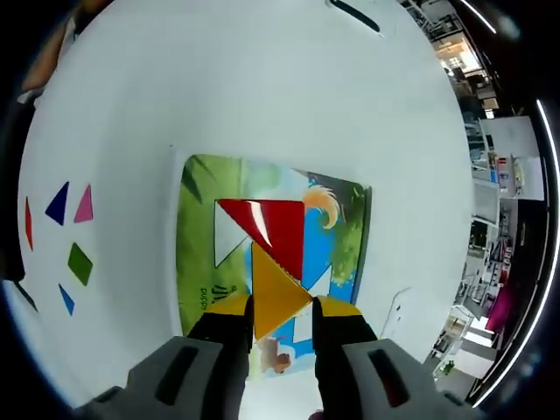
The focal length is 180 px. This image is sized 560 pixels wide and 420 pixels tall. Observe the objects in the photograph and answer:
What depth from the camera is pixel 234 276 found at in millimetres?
118

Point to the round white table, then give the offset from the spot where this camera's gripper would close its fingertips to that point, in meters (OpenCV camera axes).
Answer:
(262,96), offset (-0.028, -0.156, 0.012)

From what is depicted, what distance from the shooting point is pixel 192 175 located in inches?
4.20

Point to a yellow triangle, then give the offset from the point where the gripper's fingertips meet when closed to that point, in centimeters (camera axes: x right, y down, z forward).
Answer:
(276,289), offset (-1.6, -0.1, -0.7)

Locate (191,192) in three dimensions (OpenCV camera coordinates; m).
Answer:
(-0.058, -0.012, 0.107)

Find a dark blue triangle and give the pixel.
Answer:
[58, 203]

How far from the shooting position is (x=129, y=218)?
10.7cm

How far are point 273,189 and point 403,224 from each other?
0.662 feet

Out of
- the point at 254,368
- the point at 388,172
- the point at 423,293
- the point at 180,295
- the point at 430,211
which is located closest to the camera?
the point at 180,295

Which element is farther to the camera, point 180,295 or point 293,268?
point 293,268

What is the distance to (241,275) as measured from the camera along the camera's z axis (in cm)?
12.0

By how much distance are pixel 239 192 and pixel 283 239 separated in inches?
1.75

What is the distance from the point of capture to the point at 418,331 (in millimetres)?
311

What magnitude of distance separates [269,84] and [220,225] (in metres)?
0.131

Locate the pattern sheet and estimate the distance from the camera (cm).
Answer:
[197,245], 10.9 cm

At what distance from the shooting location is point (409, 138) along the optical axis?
0.728 feet

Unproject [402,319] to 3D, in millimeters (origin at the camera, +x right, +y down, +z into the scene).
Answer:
(231, 209, 253)

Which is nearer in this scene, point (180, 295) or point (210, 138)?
point (180, 295)

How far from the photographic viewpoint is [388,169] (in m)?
0.201

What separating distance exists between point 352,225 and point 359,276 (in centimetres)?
5.2

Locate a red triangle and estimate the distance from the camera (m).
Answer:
(267, 223), 0.126 m

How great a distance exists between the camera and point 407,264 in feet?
0.763
